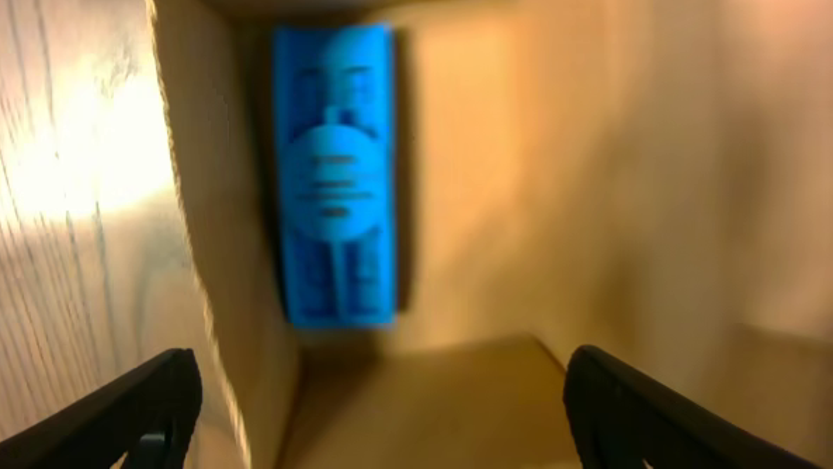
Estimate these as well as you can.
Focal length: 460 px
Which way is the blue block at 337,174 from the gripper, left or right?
left
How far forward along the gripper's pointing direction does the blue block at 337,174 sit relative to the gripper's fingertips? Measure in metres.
0.124
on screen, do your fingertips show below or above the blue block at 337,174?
below
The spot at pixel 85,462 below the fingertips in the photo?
yes
